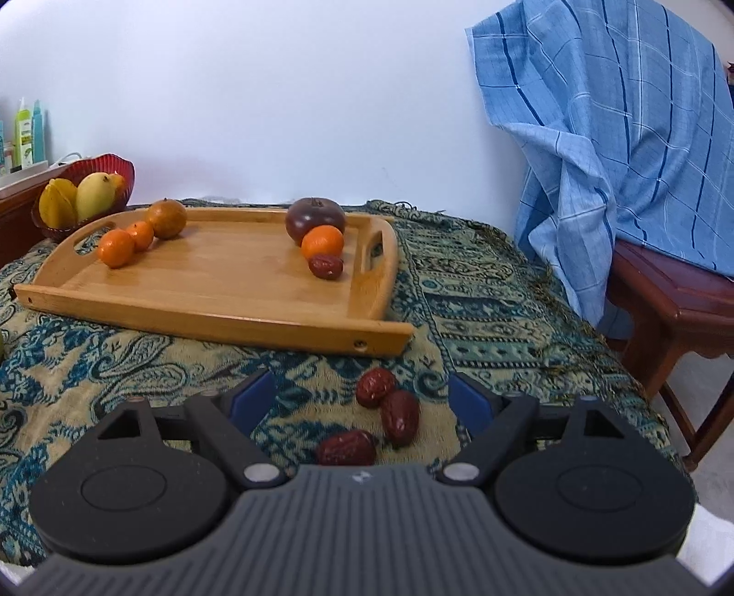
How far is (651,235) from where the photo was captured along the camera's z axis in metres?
0.473

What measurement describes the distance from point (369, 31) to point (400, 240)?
0.438 meters

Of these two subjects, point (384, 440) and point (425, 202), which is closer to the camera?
point (384, 440)

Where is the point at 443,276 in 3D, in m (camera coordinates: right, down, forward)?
(0.082, -0.015, 0.338)

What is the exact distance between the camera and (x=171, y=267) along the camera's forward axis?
29.8 centimetres

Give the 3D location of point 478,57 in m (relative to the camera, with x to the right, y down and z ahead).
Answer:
(0.209, -0.422, 0.483)

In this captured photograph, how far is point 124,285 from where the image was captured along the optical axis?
0.262m

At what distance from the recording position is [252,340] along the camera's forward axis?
213 mm

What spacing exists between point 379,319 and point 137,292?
0.692 feet

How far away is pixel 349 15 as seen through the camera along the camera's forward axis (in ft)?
1.619

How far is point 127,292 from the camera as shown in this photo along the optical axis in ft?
0.827

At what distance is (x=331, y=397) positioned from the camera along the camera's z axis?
0.190m

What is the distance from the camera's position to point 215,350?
0.690 ft

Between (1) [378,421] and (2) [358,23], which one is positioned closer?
(1) [378,421]

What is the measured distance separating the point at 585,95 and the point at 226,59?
0.654 metres

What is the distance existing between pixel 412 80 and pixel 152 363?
24.65 inches

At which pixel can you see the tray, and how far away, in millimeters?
(207, 317), 204 millimeters

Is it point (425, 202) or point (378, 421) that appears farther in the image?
point (425, 202)
